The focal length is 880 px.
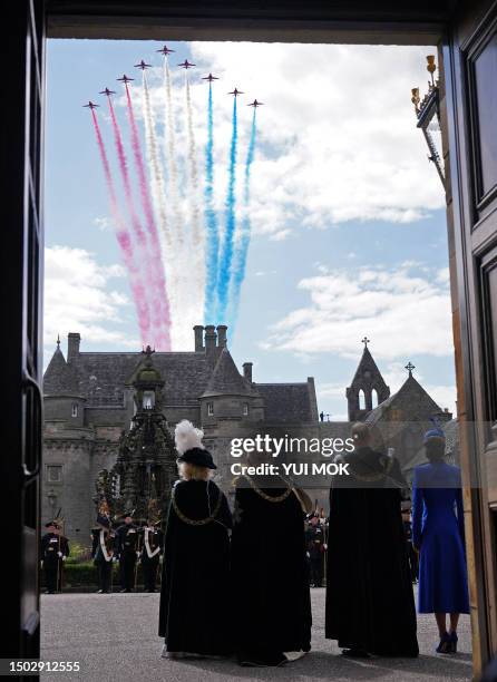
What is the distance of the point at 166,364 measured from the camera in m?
64.0

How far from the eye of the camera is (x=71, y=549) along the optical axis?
37.8 m

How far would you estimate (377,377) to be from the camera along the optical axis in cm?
7012

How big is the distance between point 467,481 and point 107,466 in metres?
58.2

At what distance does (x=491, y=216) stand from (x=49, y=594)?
1872 centimetres

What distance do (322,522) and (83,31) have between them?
926 inches

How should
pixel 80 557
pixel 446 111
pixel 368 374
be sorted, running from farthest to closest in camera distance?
pixel 368 374
pixel 80 557
pixel 446 111

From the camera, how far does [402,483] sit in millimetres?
7992

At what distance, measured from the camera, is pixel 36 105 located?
4141 mm

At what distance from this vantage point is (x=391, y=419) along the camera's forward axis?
2349 inches

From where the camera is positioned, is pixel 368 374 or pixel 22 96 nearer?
pixel 22 96

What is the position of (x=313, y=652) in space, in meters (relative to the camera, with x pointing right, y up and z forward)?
(0.58, -2.78, 7.89)

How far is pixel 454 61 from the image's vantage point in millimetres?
5023

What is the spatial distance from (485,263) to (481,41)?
116cm

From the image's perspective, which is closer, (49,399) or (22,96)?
(22,96)

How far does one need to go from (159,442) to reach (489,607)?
1502 inches

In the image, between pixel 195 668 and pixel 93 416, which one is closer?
pixel 195 668

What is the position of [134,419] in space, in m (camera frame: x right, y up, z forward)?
(-5.52, -3.80, 42.72)

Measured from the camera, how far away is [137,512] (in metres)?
38.5

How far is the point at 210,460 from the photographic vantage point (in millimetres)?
8266

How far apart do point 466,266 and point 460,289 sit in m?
0.14

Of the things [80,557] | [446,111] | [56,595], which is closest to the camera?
[446,111]

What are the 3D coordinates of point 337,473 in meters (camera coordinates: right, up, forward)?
(0.80, -1.19, 7.95)
